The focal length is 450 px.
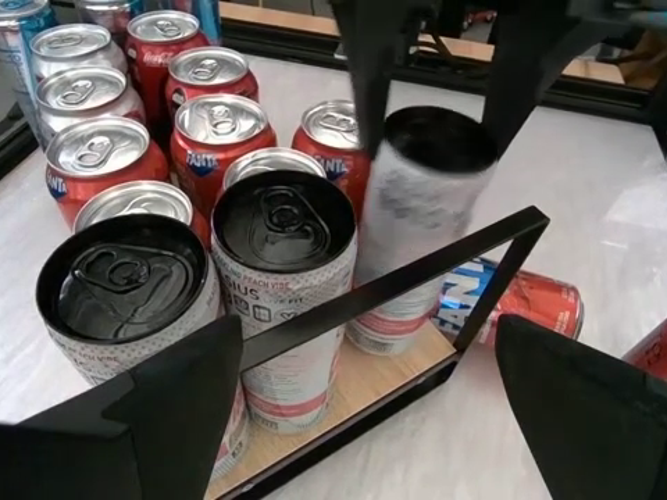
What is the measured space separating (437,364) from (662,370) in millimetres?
127

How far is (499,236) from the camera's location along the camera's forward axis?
19.8 cm

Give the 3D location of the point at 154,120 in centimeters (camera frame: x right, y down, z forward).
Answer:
(-14.1, -10.2, 35.1)

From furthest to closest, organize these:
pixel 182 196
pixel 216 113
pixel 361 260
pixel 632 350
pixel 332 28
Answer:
pixel 332 28 > pixel 632 350 > pixel 216 113 > pixel 361 260 > pixel 182 196

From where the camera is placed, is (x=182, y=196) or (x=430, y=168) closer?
(x=430, y=168)

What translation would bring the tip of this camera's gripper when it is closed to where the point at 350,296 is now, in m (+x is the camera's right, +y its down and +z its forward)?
(-0.001, -0.003, 0.060)

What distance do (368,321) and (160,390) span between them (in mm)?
211

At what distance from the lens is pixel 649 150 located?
1.876ft

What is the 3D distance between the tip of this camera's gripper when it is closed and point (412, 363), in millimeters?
207

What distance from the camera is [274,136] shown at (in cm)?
27.3

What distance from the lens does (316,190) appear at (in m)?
0.179

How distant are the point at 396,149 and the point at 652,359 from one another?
0.205 meters

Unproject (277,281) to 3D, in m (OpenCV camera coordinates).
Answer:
(-0.020, 0.011, 0.155)

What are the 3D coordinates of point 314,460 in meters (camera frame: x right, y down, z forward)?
(-0.013, 0.139, 0.295)

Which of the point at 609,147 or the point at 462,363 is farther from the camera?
the point at 609,147

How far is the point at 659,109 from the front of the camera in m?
0.596

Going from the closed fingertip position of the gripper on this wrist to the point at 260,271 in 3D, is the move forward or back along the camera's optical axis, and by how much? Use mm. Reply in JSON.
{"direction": "forward", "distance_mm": 43}

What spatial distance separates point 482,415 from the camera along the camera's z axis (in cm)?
33.0

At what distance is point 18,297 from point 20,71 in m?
0.181

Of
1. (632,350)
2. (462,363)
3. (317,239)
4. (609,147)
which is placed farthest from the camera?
(609,147)

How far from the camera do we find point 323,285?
0.162 meters

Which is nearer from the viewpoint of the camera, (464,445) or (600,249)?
(464,445)

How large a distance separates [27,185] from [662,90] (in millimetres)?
763

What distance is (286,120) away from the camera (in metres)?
0.559

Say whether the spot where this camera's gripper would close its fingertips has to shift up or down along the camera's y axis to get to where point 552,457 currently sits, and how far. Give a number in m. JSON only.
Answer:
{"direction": "down", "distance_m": 0.018}

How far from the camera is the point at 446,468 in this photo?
0.303 meters

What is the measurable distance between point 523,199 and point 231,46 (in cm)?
47.1
